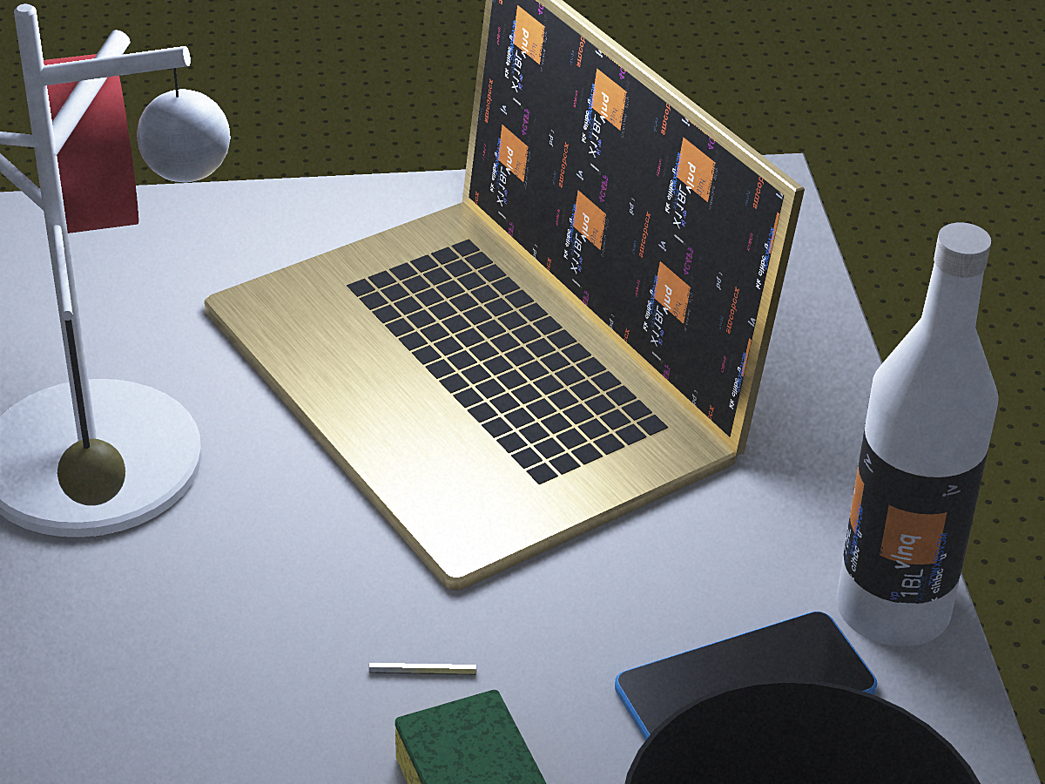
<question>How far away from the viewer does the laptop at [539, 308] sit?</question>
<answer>approximately 1.64 m</answer>
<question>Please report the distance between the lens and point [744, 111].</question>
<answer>approximately 3.58 m</answer>
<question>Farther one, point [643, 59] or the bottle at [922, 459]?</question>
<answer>point [643, 59]</answer>
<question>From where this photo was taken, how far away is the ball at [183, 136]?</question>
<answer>approximately 1.31 m</answer>
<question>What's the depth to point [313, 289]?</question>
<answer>approximately 1.66 m</answer>
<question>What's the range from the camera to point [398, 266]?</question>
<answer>approximately 1.68 m</answer>
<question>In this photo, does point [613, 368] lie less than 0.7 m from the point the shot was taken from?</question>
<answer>no</answer>
